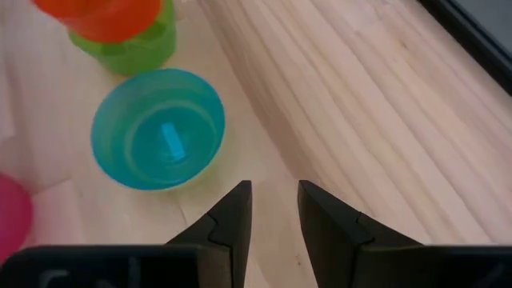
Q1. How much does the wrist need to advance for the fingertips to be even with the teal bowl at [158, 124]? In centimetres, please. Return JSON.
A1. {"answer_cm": 17.1}

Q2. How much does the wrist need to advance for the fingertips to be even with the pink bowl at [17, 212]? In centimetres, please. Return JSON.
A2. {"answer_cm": 10.1}

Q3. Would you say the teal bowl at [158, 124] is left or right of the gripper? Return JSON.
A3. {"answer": "left"}

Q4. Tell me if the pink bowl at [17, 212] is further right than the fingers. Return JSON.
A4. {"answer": false}

